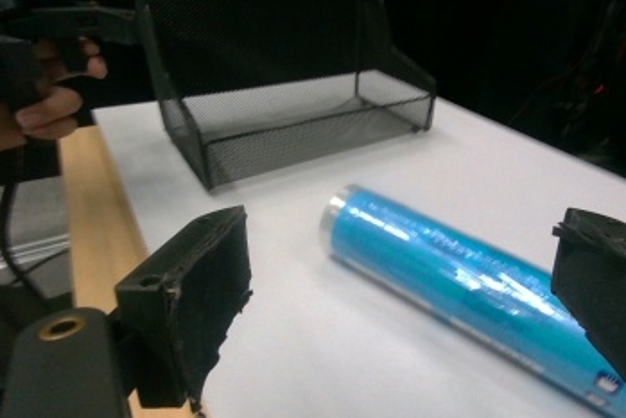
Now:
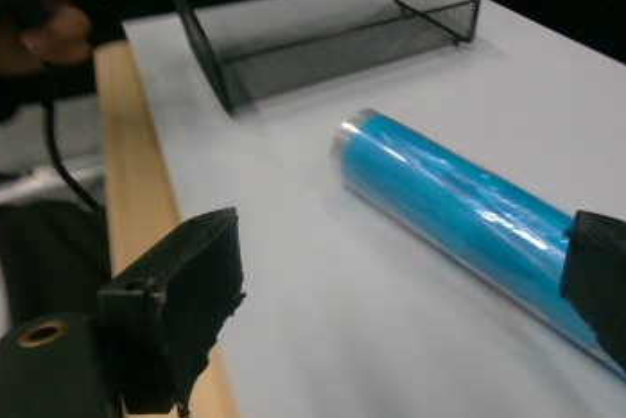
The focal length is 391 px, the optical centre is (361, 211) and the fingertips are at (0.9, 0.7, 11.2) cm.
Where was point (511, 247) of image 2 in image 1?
[504, 302]
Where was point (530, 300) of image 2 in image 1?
[524, 352]
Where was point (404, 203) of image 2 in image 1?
[397, 269]
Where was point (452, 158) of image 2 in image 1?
[439, 226]
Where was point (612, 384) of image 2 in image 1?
out of view
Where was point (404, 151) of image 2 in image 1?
[393, 221]
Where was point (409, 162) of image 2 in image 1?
[399, 230]
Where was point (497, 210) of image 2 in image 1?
[488, 271]
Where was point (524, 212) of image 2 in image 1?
[513, 271]
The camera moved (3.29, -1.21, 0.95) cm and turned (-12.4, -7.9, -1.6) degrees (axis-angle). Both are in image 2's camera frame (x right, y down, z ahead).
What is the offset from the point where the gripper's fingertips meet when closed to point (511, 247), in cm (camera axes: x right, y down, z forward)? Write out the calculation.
In image 1: (504, 302)
Lens distortion: small
Without the rotation = (504, 302) rotated by (12.4, 7.9, 1.6) degrees = (562, 223)
Parallax in x = 562 - 511 = 51 px
Pixels from centre = 562 - 361 = 201 px
Depth = (focal length * move right - pixels from centre * move ahead) / parallax = (391 * 3.29 - 201 * 0.95) / 51 = (1286.39 - 190.95) / 51 = 1095.44 / 51 = 21.5 cm
Right of the camera = (x - centre x) * depth / focal length = (511 - 361) * 21.5 / 391 = 8.2 cm
Down from the camera = (y - centre y) * depth / focal length = (247 - 211) * 21.5 / 391 = 2.0 cm
From the fingertips = (right, down, depth) - fingertips = (8.2, 2.0, 21.5) - (0.9, 0.7, 11.2) = (7.3, 1.3, 10.3) cm
Would the fingertips close on that exact spot? no
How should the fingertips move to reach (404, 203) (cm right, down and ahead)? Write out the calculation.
In image 1: (397, 269)
Lens distortion: small
Without the rotation = (397, 269) rotated by (12.4, 7.9, 1.6) degrees = (452, 186)
Parallax in x = 452 - 404 = 48 px
Pixels from centre = 452 - 361 = 91 px
Depth = (focal length * move right - pixels from centre * move ahead) / parallax = (391 * 3.29 - 91 * 0.95) / 48 = (1286.39 - 86.45) / 48 = 1199.94 / 48 = 25.0 cm
Right of the camera = (x - centre x) * depth / focal length = (404 - 361) * 25.0 / 391 = 2.7 cm
Down from the camera = (y - centre y) * depth / focal length = (203 - 211) * 25.0 / 391 = -0.5 cm
From the fingertips = (right, down, depth) - fingertips = (2.7, -0.5, 25.0) - (0.9, 0.7, 11.2) = (1.8, -1.2, 13.8) cm
Would the fingertips close on that exact spot? no
